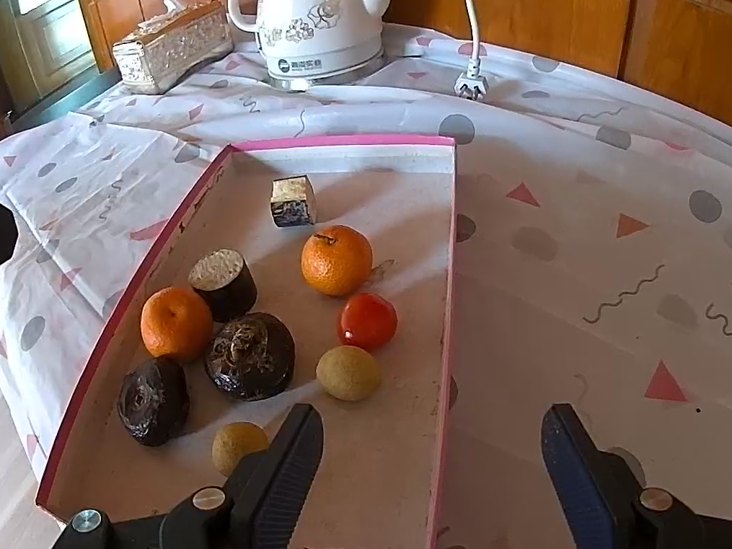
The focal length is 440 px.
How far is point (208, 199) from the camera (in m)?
0.295
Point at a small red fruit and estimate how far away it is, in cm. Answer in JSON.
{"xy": [366, 324], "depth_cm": 20.8}
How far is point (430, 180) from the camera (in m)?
0.316
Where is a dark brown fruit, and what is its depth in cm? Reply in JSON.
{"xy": [250, 360], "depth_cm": 19.0}
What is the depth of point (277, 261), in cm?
26.6
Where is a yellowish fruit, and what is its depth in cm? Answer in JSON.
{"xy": [346, 369], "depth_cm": 19.2}
